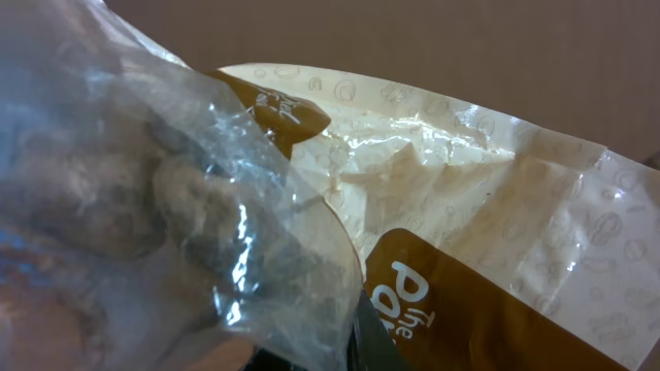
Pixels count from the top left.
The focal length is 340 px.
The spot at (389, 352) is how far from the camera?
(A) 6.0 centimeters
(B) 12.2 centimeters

(A) 6.0 centimeters

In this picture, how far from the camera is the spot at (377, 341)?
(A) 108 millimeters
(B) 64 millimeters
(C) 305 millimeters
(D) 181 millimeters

(B) 64 millimeters

